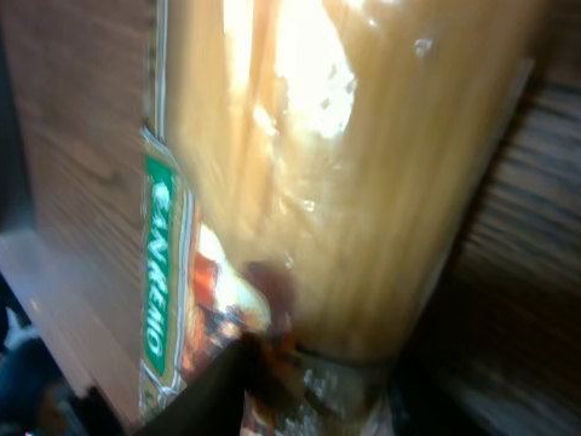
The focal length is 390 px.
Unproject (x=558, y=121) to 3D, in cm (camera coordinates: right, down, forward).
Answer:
(4.6, -1.7, 6.4)

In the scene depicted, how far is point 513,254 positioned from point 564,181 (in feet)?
0.056

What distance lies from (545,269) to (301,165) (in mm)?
50

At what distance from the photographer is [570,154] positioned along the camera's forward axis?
0.210 feet

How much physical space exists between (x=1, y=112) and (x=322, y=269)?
0.301 metres

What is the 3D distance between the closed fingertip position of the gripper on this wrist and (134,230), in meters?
0.131

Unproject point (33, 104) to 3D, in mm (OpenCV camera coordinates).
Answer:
(-160, -71, 256)

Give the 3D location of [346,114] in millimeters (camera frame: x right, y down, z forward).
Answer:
(10, -18, 68)

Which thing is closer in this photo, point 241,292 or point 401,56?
point 401,56

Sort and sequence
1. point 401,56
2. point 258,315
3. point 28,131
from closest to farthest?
1. point 401,56
2. point 258,315
3. point 28,131

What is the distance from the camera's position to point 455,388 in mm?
90

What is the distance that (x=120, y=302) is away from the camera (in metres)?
0.228

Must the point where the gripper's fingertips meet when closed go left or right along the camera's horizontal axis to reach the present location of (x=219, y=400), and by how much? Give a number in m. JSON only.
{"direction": "left", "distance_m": 0.019}

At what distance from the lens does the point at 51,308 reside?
0.342 m

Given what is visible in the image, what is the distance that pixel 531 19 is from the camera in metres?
0.062

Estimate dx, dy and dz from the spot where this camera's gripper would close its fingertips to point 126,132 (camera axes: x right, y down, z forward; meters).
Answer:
(-0.079, -0.072, 0.083)

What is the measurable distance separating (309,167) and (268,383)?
4.7 centimetres

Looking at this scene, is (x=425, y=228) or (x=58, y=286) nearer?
(x=425, y=228)

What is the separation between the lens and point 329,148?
0.231ft

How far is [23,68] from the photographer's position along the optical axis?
9.97 inches

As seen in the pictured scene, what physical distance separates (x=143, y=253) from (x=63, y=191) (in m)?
0.099

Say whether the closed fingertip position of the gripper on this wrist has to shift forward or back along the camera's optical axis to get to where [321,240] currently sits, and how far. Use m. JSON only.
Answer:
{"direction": "back", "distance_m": 0.019}

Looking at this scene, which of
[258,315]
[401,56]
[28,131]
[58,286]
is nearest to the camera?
[401,56]

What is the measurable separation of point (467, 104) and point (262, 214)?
0.044 meters

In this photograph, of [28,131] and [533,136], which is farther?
[28,131]

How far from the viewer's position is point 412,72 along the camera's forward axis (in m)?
0.062

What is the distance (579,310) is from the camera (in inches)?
2.69
